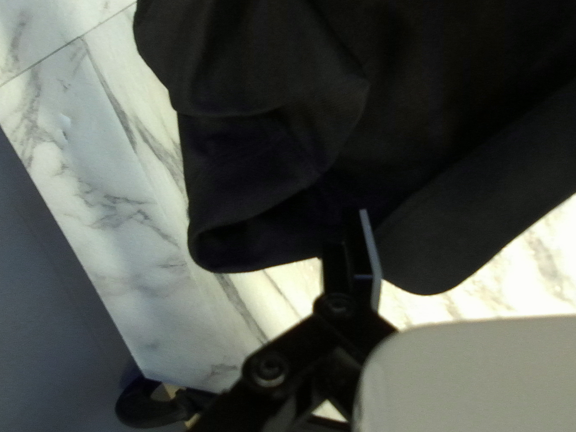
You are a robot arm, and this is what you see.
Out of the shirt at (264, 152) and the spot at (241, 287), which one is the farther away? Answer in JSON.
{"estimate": "spot at (241, 287)"}
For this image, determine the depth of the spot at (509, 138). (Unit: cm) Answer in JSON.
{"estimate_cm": 16.3}
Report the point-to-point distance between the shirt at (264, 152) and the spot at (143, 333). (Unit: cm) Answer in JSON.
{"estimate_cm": 29.5}
